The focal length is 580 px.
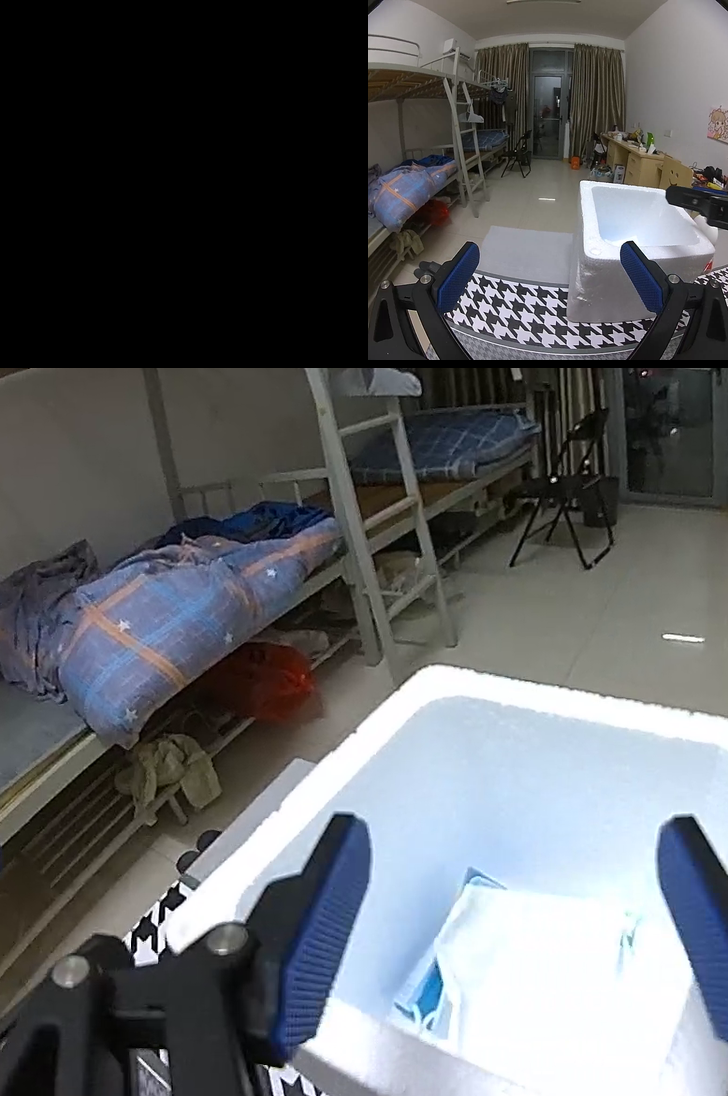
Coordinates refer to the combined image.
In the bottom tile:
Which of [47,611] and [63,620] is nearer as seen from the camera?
[63,620]

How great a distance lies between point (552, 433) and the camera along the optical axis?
10.111ft

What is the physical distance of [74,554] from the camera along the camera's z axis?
180.1 centimetres

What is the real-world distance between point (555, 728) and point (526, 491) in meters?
3.02

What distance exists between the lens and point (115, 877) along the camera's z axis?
1.54 meters

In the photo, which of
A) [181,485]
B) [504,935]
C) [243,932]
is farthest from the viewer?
[181,485]

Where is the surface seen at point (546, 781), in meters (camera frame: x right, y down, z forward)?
(0.080, 0.023, 0.246)

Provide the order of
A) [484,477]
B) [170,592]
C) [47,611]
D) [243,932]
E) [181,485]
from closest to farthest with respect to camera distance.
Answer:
[243,932] < [170,592] < [47,611] < [181,485] < [484,477]

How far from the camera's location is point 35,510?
182.9 centimetres

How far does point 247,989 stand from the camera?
0.269 feet

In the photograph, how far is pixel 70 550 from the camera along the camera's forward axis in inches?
71.37

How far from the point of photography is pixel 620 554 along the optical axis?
260.0 cm

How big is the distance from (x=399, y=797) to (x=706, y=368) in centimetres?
364.2

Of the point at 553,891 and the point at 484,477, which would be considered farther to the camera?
the point at 484,477

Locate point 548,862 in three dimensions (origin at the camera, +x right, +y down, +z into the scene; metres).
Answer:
(0.089, 0.066, 0.269)

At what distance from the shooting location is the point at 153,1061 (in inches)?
11.86

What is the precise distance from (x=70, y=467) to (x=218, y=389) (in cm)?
86.0

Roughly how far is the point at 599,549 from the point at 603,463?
0.83 meters

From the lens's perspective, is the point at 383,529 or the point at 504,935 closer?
the point at 504,935

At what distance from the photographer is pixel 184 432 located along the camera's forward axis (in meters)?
2.25

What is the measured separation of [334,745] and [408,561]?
0.89m

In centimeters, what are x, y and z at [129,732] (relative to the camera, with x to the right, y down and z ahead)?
(-52.3, 0.9, 119.3)

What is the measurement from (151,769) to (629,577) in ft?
7.06
